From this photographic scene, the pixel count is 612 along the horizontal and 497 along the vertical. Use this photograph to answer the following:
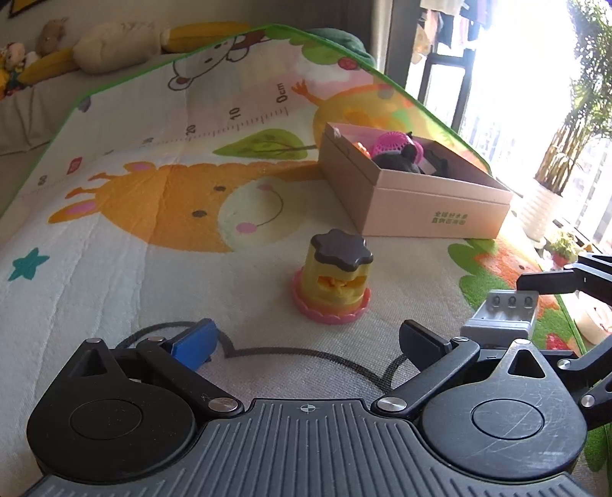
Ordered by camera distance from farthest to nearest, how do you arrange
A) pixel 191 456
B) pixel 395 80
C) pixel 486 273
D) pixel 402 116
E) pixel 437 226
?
pixel 395 80 > pixel 402 116 > pixel 437 226 > pixel 486 273 > pixel 191 456

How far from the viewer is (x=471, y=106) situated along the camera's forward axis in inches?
89.60

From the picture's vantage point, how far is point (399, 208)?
0.26 meters

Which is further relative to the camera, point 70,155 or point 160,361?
point 70,155

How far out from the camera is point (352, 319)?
0.608 ft

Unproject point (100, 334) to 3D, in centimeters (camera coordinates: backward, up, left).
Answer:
(-13.9, -5.2, 12.9)

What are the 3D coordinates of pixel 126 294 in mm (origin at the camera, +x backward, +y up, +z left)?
(-171, -30, 127)

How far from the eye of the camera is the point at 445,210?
27.0cm

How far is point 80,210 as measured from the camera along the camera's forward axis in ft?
0.76

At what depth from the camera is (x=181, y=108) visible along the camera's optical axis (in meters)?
0.55

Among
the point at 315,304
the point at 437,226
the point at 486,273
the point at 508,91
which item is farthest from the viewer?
the point at 508,91

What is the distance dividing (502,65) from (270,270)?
292.7cm

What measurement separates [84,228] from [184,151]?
283 mm

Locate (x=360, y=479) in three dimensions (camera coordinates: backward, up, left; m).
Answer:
(-0.039, -0.041, -0.010)

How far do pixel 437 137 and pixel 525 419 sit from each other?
0.56 meters

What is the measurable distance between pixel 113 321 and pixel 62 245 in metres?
0.11

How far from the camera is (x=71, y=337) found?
0.425 ft

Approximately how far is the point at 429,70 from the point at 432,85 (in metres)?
0.21

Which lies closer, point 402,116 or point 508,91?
point 402,116

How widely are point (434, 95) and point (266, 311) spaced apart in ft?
11.41

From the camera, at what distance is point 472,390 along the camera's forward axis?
61 mm

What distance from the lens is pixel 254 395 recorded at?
0.440ft

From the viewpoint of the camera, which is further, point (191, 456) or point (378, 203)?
point (378, 203)
